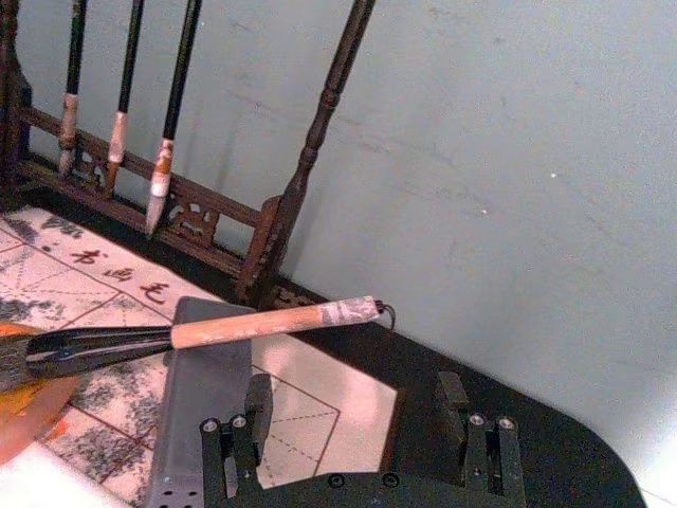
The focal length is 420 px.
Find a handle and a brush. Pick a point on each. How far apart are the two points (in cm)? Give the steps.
Handle: pixel (353, 311), depth ≈ 23.1 cm
Brush: pixel (59, 354), depth ≈ 21.4 cm
Gap in the image plane ≈ 15.4 cm
Depth gap = 23.1 - 21.4 = 1.7 cm
Distance = √(gap in the image plane² + depth gap²) = √(15.4² + 1.7²) = 15.5 cm
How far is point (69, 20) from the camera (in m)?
0.436
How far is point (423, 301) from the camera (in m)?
0.433
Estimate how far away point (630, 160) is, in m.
0.335
